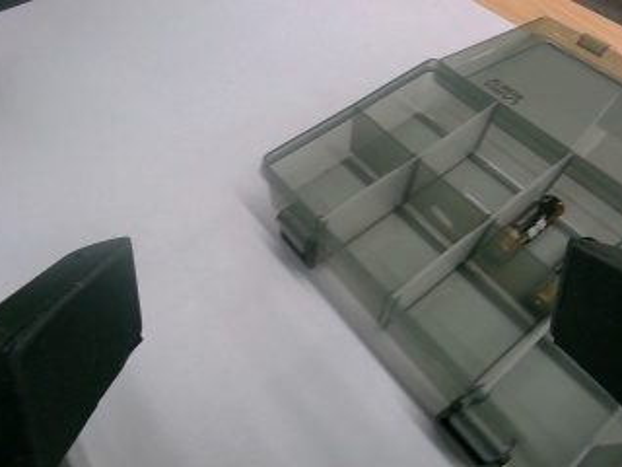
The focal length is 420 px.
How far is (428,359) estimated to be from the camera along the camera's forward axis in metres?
0.18

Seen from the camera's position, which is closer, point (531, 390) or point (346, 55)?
point (531, 390)

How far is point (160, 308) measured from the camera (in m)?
0.22

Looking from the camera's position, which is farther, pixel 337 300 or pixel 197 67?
pixel 197 67

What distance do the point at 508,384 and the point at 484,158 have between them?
0.14 m

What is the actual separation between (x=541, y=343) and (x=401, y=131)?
0.15 metres

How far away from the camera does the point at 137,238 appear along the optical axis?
0.791 feet

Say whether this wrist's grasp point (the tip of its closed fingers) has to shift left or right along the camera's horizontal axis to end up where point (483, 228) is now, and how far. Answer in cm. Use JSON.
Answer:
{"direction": "right", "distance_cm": 7.3}

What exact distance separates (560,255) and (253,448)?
0.19 m

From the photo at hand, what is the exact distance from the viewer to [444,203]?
221 mm

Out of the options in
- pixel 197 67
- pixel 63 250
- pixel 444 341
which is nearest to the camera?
pixel 444 341

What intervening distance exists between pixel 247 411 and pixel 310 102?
0.663 feet

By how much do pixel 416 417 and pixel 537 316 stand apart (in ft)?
0.26

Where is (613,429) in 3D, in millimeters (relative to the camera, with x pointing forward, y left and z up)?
(189, -135, -87)

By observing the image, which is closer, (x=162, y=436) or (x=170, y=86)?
(x=162, y=436)

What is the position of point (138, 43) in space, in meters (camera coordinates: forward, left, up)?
(0.327, 0.135, 0.149)

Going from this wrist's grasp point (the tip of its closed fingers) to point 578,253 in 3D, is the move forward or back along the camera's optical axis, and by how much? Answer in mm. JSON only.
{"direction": "back", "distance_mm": 30}

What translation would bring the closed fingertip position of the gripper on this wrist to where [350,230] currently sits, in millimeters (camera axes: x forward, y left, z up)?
(113, -14, 8)

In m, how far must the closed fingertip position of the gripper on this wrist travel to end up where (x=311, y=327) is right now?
0.11

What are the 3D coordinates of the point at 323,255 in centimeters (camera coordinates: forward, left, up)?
(21.8, -0.6, -1.2)

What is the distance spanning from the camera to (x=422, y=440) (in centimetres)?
18.8

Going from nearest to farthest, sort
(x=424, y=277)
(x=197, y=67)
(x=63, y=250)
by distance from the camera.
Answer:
(x=424, y=277), (x=63, y=250), (x=197, y=67)

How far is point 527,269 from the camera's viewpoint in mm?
198

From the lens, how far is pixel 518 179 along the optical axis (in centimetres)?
25.6

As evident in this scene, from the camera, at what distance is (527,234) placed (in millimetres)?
223

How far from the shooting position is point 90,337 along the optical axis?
0.07m

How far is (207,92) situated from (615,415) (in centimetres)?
29.8
